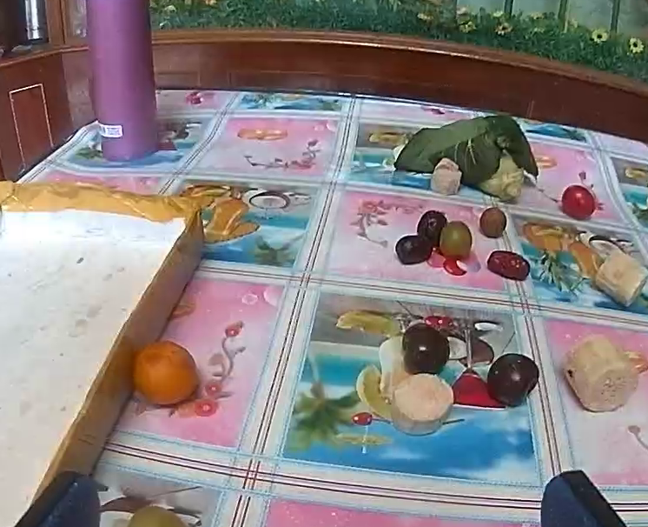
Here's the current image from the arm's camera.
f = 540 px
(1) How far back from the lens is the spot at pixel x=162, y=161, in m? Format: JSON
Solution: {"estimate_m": 0.511}
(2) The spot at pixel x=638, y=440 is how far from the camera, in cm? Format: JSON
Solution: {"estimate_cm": 24.3}
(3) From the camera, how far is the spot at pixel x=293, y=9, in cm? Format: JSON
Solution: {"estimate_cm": 127.1}
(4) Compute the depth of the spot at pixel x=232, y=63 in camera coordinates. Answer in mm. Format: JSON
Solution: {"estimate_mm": 1309}
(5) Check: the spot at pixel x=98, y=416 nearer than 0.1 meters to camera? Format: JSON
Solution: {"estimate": false}
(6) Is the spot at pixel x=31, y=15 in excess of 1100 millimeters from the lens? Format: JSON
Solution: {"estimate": true}
